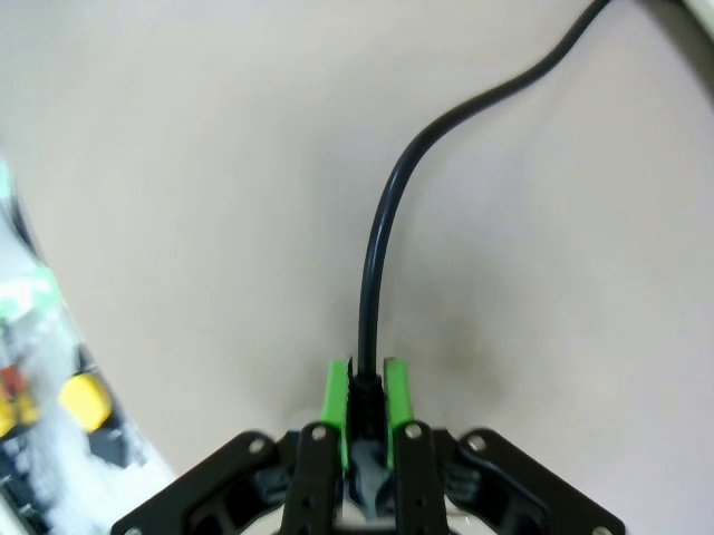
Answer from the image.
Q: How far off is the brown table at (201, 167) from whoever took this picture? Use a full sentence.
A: Along the camera's viewing axis, the brown table at (201, 167) is 195 mm out.
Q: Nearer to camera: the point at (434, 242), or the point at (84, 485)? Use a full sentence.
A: For the point at (434, 242) versus the point at (84, 485), closer to the camera is the point at (434, 242).
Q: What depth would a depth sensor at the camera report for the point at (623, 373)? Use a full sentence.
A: The distance between the lens and the point at (623, 373) is 172 mm.
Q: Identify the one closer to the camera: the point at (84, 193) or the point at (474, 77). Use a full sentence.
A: For the point at (84, 193) versus the point at (474, 77), closer to the camera is the point at (474, 77).
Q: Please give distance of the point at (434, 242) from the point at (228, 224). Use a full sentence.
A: As the crow flies, the point at (434, 242) to the point at (228, 224) is 102 mm.
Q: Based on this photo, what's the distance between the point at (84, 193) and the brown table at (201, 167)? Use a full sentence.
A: Taking depth into account, the point at (84, 193) and the brown table at (201, 167) are 91 mm apart.
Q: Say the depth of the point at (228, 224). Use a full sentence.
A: From the lens, the point at (228, 224) is about 195 mm away.
